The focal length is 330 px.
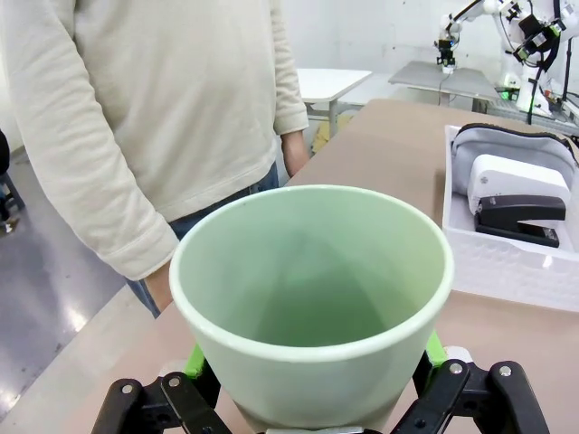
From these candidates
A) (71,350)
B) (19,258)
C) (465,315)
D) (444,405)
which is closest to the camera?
(444,405)

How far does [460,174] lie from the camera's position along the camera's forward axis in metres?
0.396

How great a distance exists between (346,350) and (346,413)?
0.106ft

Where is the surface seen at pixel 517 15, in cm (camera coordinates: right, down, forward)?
(54.1, -49.1, 52.9)

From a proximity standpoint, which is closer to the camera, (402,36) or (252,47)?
(252,47)

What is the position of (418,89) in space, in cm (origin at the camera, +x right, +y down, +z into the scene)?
(69.3, -71.5, 158.4)

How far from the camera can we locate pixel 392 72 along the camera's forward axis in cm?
309.4

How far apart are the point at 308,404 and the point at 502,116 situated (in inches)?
78.51

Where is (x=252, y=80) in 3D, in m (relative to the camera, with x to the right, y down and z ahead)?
(-0.052, -0.200, 0.431)

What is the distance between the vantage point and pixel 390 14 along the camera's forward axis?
2.723 m

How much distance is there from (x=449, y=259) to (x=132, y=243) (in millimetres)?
335

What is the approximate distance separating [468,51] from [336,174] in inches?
123.15

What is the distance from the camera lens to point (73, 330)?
1.388 m

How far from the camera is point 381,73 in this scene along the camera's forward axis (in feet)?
10.299

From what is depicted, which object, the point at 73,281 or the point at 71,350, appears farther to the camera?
the point at 73,281

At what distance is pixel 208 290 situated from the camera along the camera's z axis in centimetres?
11.0

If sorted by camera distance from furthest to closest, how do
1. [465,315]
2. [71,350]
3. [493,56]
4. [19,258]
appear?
1. [493,56]
2. [19,258]
3. [71,350]
4. [465,315]

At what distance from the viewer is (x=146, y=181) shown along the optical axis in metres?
0.386

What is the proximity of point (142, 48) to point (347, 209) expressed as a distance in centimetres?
31.8

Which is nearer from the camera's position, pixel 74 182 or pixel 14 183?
pixel 74 182

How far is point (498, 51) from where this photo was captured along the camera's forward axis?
241.0 cm

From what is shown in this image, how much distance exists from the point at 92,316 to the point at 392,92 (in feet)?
6.758

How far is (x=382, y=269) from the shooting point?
0.412 feet
